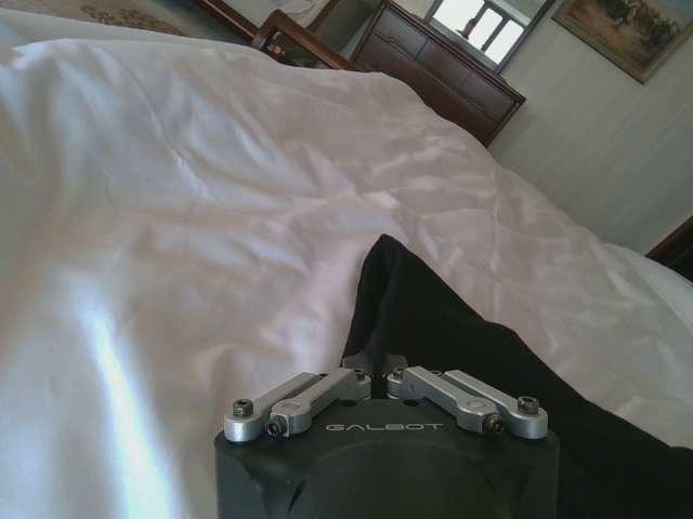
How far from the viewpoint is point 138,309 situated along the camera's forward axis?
20.9 centimetres

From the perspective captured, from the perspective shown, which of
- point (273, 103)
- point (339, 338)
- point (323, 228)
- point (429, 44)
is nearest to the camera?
point (339, 338)

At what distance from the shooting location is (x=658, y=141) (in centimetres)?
305.2

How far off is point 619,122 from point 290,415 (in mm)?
3714

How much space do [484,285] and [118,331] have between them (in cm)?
38.6

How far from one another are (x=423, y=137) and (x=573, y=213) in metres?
2.806

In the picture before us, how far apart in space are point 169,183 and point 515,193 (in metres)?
1.031

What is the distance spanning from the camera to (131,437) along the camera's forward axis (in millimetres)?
165

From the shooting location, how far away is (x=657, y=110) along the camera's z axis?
298.4 centimetres

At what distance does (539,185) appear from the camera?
3368 mm

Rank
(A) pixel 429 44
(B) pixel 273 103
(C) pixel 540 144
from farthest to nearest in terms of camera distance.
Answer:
(C) pixel 540 144 > (A) pixel 429 44 > (B) pixel 273 103

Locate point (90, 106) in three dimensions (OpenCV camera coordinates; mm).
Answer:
(-175, -108, 287)

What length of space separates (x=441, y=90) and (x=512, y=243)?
98.48 inches

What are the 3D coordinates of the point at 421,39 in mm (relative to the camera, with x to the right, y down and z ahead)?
(482, -1495, 2807)

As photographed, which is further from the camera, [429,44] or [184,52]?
[429,44]

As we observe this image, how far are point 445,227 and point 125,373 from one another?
18.03 inches

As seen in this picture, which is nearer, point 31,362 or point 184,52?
point 31,362

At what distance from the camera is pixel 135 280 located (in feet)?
0.739

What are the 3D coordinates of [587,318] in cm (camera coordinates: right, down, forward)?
(35.4, 7.9, 63.0)

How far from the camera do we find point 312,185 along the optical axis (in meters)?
0.454

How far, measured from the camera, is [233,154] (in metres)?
0.389

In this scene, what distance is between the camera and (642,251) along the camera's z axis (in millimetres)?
3343

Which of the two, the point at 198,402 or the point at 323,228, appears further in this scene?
the point at 323,228
